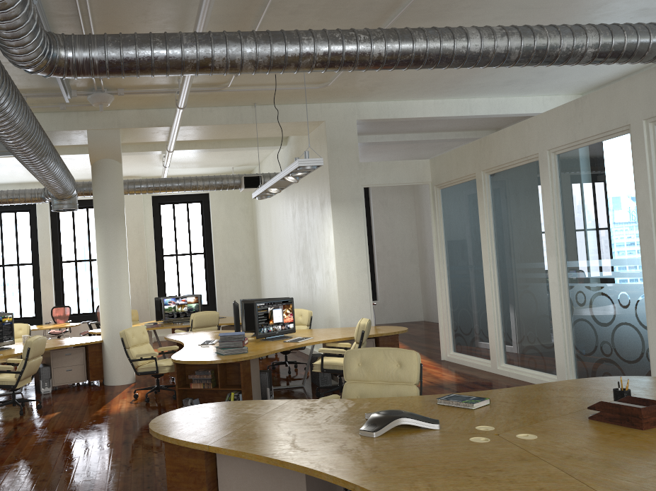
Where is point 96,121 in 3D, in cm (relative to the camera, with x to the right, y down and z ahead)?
(-366, -199, 956)

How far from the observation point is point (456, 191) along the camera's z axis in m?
10.6

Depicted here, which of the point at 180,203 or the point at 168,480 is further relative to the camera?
the point at 180,203

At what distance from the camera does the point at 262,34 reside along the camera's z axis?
17.0 feet

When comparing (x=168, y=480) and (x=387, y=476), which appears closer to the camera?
(x=387, y=476)

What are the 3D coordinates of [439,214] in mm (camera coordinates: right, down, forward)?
(1823, -519, 11050)

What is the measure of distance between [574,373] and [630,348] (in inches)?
38.4

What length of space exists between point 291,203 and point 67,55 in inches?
339

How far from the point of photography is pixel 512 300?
9296 millimetres

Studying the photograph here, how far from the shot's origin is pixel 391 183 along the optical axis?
11.0 m

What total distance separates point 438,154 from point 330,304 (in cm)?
757

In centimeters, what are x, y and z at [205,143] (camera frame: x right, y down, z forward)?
(-251, -210, 1273)

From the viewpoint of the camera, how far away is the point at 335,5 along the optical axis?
6.75 m

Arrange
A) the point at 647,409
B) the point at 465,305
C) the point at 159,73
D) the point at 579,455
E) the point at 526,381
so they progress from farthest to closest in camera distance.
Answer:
the point at 465,305
the point at 526,381
the point at 159,73
the point at 647,409
the point at 579,455

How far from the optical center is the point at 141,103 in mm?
9456

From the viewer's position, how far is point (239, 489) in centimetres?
372

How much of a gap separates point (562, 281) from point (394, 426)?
5189mm

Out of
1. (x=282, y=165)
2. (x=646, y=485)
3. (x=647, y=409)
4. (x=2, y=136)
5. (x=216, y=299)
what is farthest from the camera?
(x=216, y=299)

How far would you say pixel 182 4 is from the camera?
20.3ft

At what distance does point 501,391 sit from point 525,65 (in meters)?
2.98

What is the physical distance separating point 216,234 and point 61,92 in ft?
28.6

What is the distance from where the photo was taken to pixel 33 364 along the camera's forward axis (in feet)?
25.8

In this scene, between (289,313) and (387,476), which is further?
(289,313)
